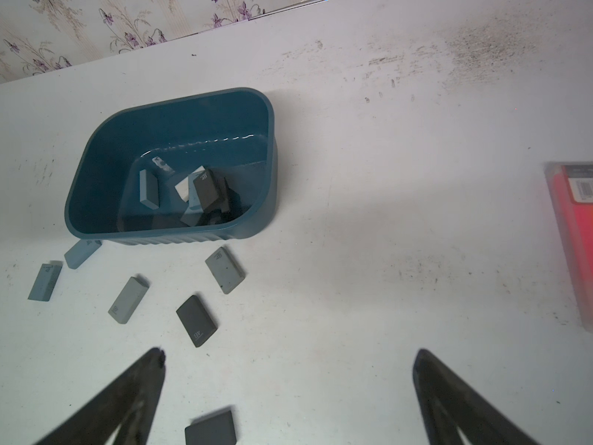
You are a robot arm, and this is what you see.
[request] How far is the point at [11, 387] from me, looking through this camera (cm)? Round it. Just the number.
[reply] 28
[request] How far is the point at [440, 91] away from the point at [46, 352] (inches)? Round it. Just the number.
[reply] 22
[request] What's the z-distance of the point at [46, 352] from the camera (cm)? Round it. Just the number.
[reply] 29
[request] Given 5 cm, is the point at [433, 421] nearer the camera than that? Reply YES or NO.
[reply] NO
